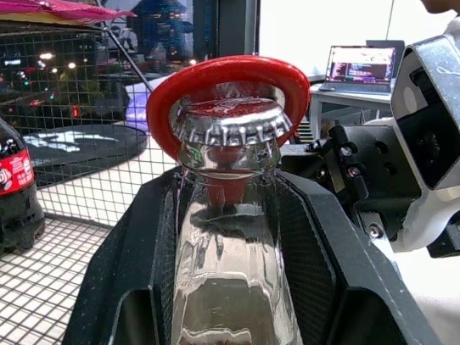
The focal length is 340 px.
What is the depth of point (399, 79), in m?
0.143
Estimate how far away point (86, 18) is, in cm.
22.9
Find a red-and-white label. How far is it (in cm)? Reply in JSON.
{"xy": [9, 175], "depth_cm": 29.8}
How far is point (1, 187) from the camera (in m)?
0.296
